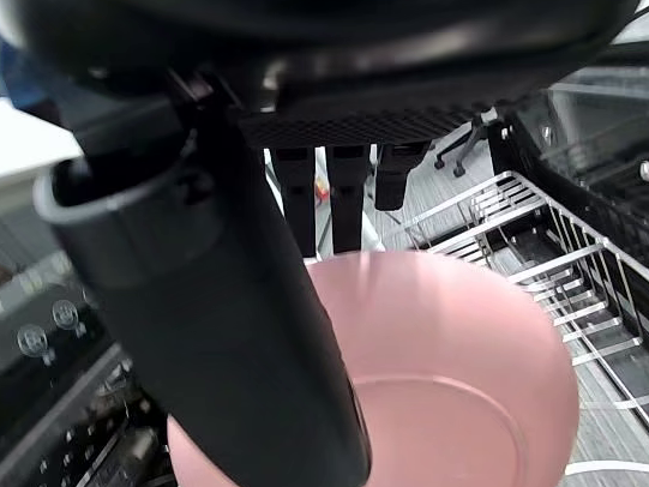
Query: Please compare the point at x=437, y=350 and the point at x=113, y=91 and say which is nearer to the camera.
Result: the point at x=113, y=91
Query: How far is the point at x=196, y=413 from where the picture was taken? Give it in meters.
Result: roughly 0.065 m
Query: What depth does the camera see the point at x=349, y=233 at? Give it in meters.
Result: roughly 0.148 m
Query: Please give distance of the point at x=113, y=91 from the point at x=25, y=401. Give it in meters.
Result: roughly 0.240 m
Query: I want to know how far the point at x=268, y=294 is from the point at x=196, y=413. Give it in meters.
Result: roughly 0.027 m
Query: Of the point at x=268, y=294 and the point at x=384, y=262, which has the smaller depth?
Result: the point at x=268, y=294
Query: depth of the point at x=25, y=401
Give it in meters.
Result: roughly 0.205 m
